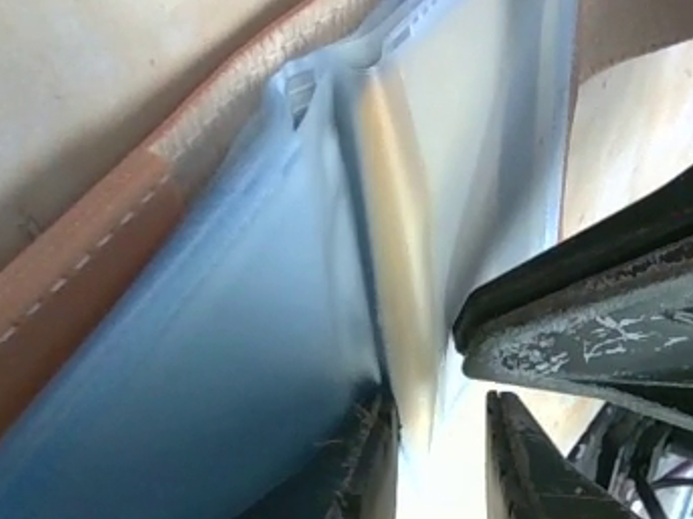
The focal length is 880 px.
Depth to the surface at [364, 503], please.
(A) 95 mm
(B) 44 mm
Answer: (A) 95 mm
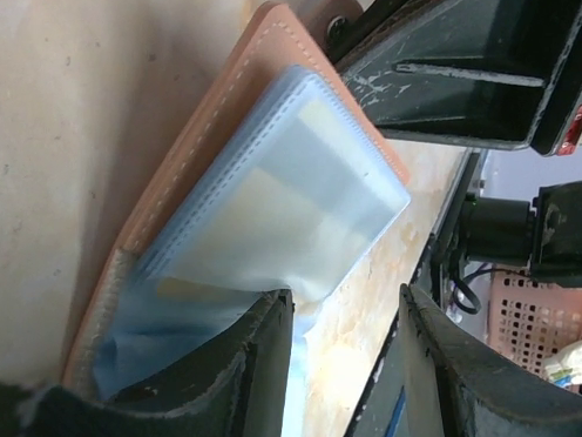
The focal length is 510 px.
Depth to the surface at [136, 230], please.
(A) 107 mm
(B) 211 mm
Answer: (A) 107 mm
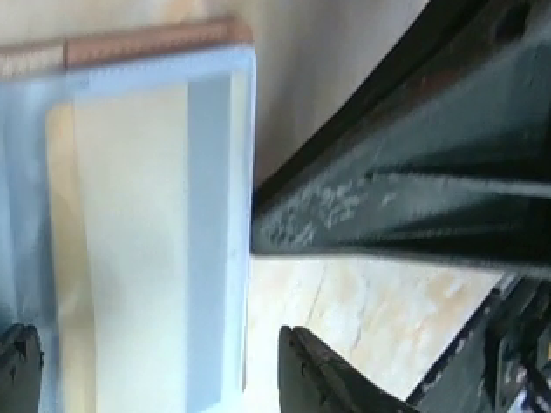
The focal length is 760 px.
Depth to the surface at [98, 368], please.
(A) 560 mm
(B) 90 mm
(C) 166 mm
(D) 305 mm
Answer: (C) 166 mm
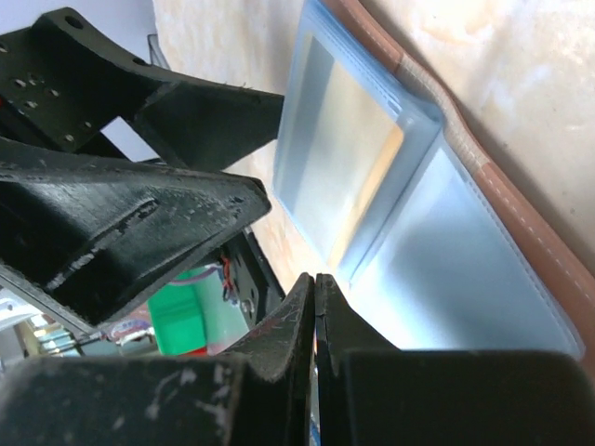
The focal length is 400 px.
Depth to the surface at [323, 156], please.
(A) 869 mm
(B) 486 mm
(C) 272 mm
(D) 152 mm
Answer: (D) 152 mm
